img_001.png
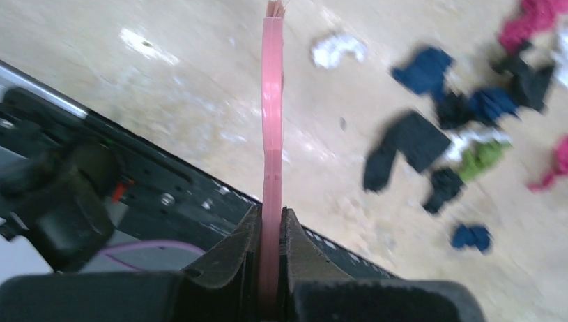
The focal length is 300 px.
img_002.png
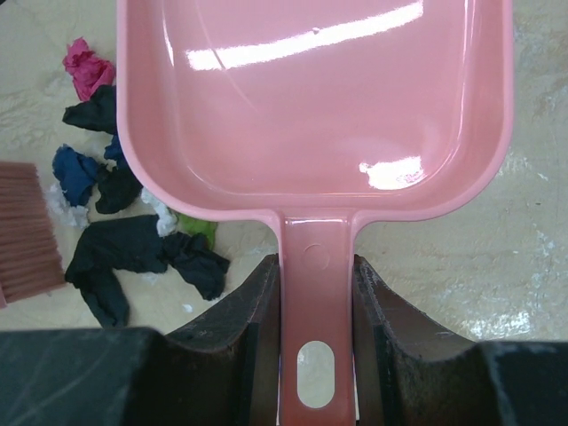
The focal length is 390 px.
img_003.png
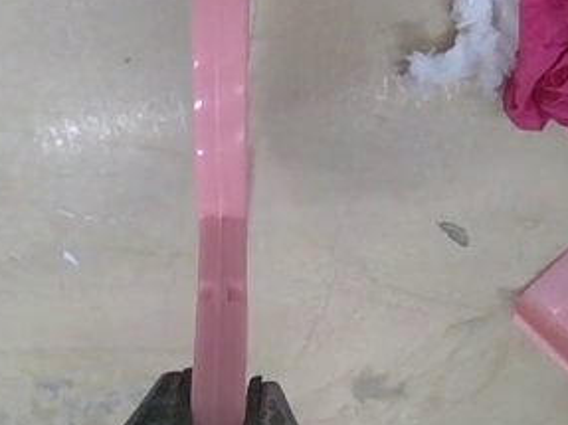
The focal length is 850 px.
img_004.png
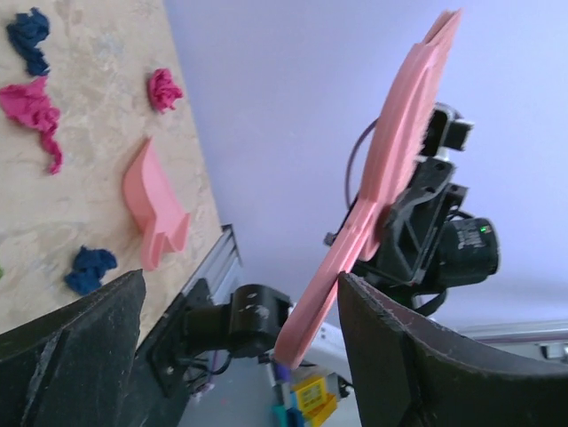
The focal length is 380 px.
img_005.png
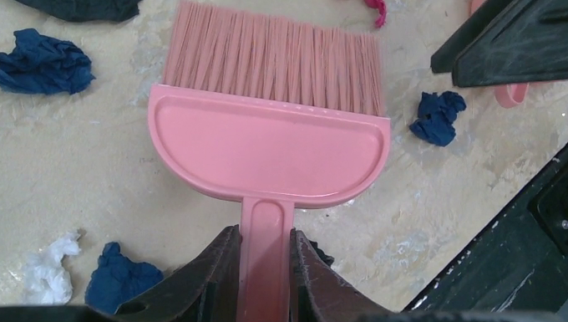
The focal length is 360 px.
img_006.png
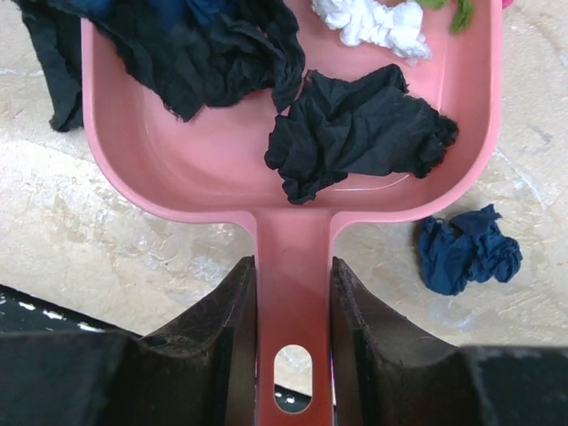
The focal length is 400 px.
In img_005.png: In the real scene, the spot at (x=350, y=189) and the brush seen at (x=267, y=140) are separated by 4.5 cm, point to point.
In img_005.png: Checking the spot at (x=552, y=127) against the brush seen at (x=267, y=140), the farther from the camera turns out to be the spot at (x=552, y=127).
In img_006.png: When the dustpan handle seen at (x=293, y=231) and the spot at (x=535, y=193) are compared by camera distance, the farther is the spot at (x=535, y=193).
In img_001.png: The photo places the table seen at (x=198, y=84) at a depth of 31.3 cm.
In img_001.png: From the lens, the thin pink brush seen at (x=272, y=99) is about 14.4 cm away.
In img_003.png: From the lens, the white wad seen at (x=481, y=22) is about 28.1 cm away.
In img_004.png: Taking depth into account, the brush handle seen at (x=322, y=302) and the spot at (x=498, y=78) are 64.7 cm apart.
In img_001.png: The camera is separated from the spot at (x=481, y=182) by 39.0 cm.
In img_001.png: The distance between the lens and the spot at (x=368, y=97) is 32.9 cm.
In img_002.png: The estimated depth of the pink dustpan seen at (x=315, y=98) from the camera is 15.0 cm.
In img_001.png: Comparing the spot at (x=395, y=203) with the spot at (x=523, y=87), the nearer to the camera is the spot at (x=523, y=87).
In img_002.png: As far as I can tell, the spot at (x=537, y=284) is 27.6 cm from the camera.
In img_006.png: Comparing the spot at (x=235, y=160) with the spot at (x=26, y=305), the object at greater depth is the spot at (x=26, y=305).
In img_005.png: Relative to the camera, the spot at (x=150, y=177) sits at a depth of 26.2 cm.
